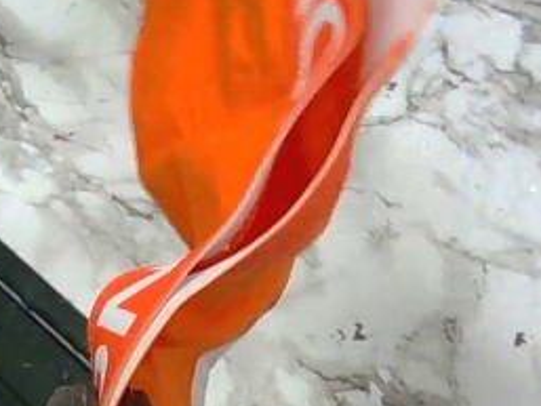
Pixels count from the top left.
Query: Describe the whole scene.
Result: A bright orange fabric item with a twisted band and white lettering hangs in front of a white and grey marble-patterned surface. A dark object is visible at the lower left, and dark gripper tips show at the bottom edge.
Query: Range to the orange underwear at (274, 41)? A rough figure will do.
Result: 18 centimeters
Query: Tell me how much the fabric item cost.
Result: The photo can't show its price.
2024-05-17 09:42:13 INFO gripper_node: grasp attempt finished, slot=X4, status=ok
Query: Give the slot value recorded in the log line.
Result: X4
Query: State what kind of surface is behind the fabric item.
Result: The fabric item is in front of a white and grey marble-patterned surface.
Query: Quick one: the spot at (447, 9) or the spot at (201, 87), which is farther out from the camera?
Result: the spot at (447, 9)
